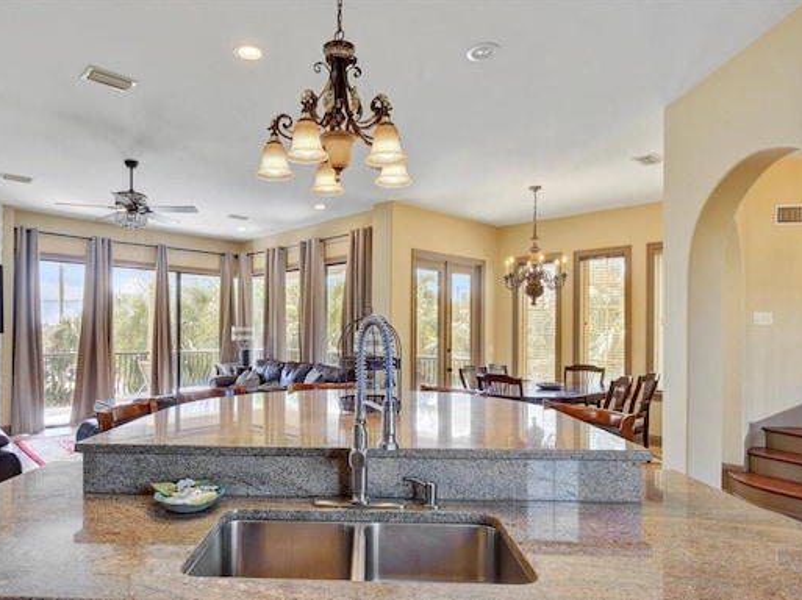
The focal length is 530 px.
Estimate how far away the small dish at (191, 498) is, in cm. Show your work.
Edges: (153, 501), (223, 491)
True size ≈ 18.4 cm
Apparent size = sqrt((223 - 153)^2 + (501 - 491)^2) = 71 px
Depth = focal length * true size / apparent size = 530 * 18.4 / 71 = 137.4 cm
